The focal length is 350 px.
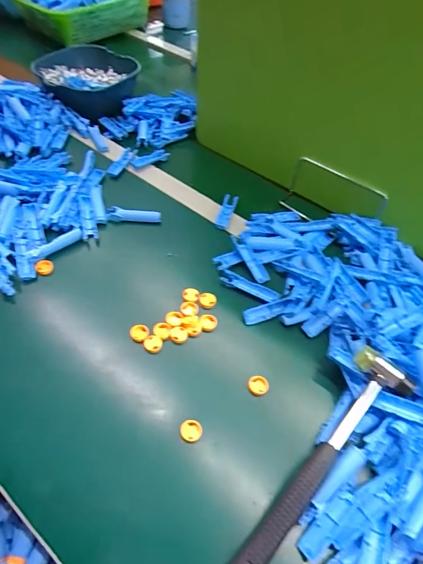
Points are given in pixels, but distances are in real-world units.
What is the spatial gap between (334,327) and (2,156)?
0.598 meters

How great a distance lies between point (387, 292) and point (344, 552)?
0.302 metres

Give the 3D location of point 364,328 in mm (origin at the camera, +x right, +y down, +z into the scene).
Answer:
(169, 52, 393)

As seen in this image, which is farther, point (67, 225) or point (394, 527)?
point (67, 225)

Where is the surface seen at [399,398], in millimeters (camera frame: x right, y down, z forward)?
(184, 114, 346)

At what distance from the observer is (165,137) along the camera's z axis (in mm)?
687

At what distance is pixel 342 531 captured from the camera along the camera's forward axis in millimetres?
303

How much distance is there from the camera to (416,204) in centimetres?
47.3

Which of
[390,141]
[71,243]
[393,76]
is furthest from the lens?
[71,243]

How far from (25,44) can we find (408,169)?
116.8 centimetres

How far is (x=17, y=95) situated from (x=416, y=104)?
0.650 meters

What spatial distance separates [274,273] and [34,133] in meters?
0.482

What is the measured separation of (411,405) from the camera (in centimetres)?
33.9

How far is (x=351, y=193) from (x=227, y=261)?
0.291m

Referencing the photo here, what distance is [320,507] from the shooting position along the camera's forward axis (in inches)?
12.36

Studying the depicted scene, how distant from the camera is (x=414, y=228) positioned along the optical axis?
51.3cm

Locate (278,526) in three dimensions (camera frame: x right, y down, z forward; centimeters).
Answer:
(5.6, 20.4, 29.6)

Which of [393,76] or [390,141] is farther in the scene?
[390,141]

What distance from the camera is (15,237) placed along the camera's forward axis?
48.8cm

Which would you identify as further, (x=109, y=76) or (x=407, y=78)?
(x=109, y=76)

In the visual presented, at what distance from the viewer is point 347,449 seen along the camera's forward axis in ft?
1.105

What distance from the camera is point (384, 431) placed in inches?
13.24

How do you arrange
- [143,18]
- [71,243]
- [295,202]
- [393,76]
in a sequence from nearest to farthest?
1. [393,76]
2. [71,243]
3. [295,202]
4. [143,18]
